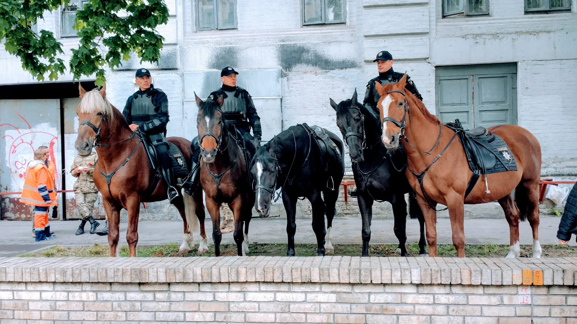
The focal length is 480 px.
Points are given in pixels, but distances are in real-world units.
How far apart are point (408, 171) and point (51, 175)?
770cm

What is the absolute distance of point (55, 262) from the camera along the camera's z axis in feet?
13.4

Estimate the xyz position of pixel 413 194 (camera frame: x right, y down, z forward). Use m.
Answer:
(1.82, 0.47, 7.05)

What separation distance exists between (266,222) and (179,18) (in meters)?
5.35

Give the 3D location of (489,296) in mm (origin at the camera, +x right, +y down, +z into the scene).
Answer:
(1394, 935, 3352)

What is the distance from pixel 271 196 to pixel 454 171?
215 cm

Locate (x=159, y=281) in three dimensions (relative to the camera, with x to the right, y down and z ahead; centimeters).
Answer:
(-98, 91, 366)

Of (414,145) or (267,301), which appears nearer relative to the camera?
(267,301)

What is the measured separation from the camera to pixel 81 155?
5.91m

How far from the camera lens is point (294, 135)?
6446mm

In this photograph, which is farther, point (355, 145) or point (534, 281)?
point (355, 145)

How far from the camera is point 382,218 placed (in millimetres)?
11135

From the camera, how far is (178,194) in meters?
7.30

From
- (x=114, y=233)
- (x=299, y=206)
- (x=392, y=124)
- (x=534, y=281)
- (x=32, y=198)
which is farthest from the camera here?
(x=299, y=206)

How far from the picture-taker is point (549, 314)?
10.8 ft

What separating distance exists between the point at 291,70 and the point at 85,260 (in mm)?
8059

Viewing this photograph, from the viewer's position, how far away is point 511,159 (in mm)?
6113

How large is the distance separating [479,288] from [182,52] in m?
9.85

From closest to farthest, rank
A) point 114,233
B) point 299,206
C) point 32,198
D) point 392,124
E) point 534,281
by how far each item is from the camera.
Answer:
1. point 534,281
2. point 392,124
3. point 114,233
4. point 32,198
5. point 299,206

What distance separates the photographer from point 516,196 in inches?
269

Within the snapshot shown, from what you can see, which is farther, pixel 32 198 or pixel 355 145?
pixel 32 198

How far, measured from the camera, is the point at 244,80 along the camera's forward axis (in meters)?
11.5

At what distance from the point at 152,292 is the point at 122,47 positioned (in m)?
4.80
